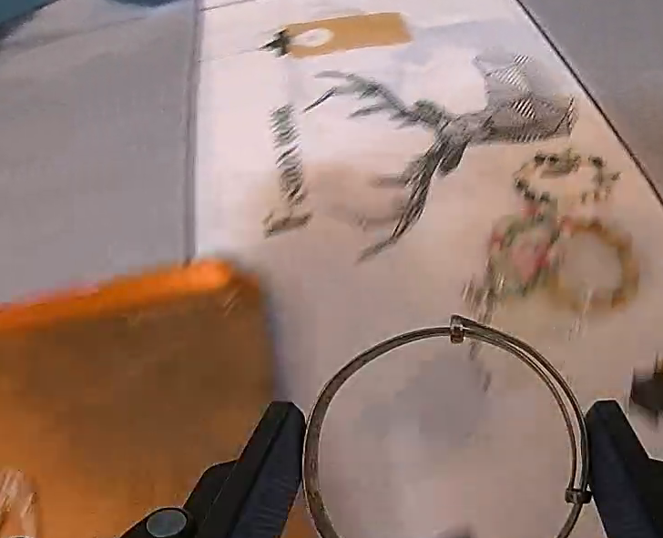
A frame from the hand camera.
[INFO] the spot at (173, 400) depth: 30.0 centimetres.
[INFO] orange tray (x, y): (85, 403)
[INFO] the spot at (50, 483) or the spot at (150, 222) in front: The spot at (50, 483).
